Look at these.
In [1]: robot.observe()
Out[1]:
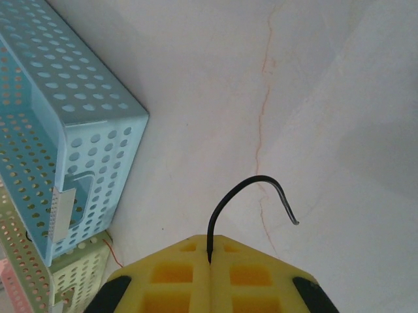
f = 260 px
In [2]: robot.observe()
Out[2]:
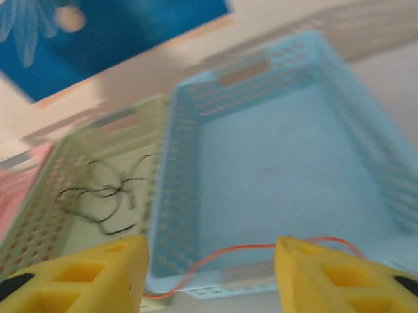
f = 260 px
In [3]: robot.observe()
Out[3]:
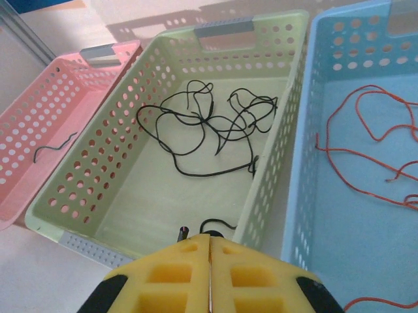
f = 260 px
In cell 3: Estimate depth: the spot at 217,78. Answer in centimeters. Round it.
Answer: About 37 centimetres.
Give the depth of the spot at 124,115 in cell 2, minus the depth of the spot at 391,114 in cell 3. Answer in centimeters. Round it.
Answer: 17 centimetres.
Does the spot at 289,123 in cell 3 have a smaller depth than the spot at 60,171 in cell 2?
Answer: Yes.
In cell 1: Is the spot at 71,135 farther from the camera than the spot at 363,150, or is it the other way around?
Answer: The spot at 71,135.
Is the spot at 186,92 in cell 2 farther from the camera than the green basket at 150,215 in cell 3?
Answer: Yes.
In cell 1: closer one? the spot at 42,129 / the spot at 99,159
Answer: The spot at 99,159.
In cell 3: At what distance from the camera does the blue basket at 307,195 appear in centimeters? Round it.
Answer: About 18 centimetres.
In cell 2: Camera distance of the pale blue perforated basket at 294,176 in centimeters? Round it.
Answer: About 29 centimetres.
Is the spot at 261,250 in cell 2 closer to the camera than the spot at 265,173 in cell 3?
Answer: No.
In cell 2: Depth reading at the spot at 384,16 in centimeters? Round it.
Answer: About 36 centimetres.
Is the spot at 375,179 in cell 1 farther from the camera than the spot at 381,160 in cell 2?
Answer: No.
